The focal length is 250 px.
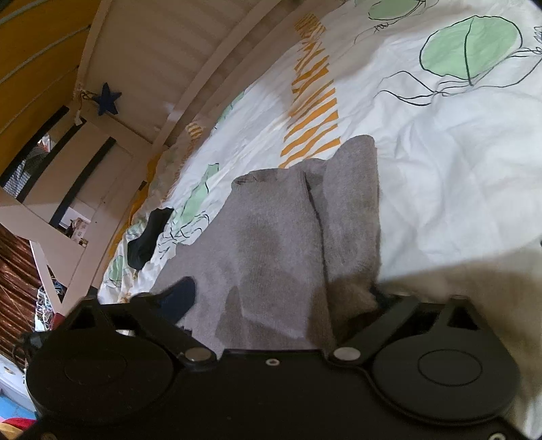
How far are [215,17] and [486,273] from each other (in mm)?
1278

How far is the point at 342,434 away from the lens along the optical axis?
0.108 ft

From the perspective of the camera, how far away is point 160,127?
4.611ft

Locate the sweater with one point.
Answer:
(271,244)

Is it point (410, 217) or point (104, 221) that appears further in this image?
point (104, 221)

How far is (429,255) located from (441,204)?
0.027 meters

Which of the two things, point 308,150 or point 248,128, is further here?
point 248,128

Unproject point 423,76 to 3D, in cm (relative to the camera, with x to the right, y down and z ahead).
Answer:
(12.0, -11.9, 15.2)

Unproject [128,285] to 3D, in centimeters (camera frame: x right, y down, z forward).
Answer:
(-55.3, 23.3, 81.5)

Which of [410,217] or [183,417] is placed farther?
[410,217]

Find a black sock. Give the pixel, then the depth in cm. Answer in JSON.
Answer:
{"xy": [147, 237], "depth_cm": 76.1}

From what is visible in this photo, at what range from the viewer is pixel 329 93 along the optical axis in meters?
0.288

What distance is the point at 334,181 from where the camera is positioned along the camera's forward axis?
15.1 cm

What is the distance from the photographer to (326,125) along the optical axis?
256 millimetres

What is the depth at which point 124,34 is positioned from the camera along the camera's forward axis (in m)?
0.879

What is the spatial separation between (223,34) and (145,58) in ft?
1.554

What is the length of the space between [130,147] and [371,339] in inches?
68.70

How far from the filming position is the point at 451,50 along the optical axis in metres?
0.135

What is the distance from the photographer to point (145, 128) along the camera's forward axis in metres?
1.425
